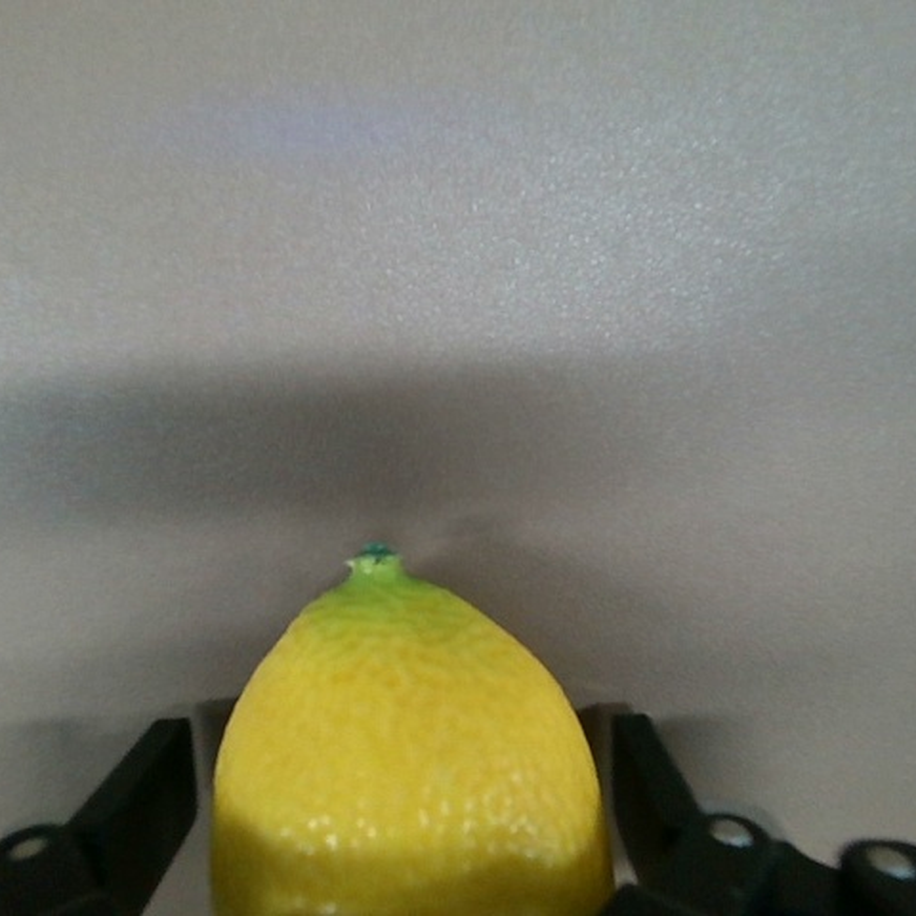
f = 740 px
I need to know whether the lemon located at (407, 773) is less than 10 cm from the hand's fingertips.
yes

